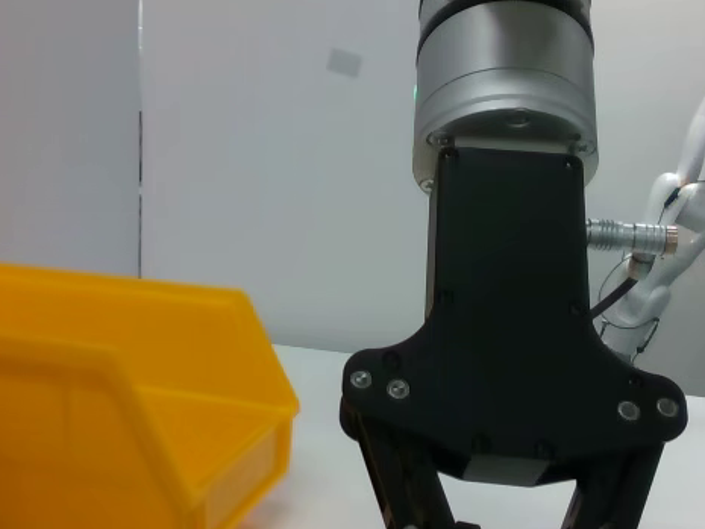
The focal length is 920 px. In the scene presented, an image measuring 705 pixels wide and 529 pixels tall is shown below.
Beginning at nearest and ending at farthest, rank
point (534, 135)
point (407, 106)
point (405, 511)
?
point (405, 511), point (534, 135), point (407, 106)

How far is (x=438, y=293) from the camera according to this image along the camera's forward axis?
239 millimetres

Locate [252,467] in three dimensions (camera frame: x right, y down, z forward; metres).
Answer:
(-0.049, 0.100, 0.449)

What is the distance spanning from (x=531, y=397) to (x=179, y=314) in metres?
0.307

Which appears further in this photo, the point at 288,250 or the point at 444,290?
the point at 288,250

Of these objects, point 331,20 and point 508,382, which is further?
point 331,20

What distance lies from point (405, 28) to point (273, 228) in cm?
21.9

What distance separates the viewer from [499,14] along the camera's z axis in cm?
25.8

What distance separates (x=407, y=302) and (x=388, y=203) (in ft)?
0.310

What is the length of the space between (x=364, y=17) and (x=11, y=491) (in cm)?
57.1

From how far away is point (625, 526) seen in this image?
0.222 meters

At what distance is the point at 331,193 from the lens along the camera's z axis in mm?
873

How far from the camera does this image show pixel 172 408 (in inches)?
19.92

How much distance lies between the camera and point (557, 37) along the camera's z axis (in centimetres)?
25.6

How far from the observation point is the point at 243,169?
2.903 feet

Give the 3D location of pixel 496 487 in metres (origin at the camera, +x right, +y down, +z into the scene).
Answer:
(0.088, 0.136, 0.562)

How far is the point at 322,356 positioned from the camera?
2.777ft

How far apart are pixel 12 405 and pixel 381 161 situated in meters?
0.524

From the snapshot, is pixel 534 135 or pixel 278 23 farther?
pixel 278 23

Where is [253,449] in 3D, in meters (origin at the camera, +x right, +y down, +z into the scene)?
(-0.048, 0.091, 0.447)

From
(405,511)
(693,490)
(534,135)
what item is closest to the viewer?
(405,511)

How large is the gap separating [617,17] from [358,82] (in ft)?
5.582

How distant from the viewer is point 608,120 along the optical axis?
7.897 feet
